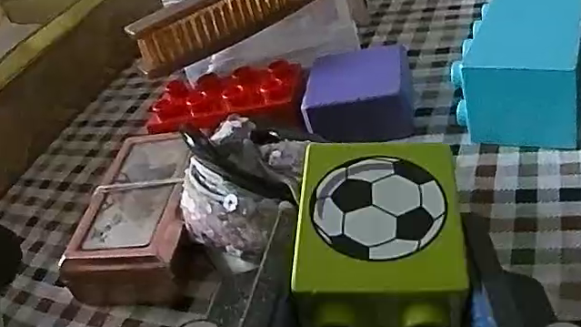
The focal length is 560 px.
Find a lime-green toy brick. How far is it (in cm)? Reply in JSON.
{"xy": [381, 277], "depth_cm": 9.3}
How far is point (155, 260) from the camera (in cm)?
14.6
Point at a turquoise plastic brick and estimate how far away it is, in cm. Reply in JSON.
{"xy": [517, 71], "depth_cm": 16.9}
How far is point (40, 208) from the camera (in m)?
0.204
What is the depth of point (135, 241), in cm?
15.2
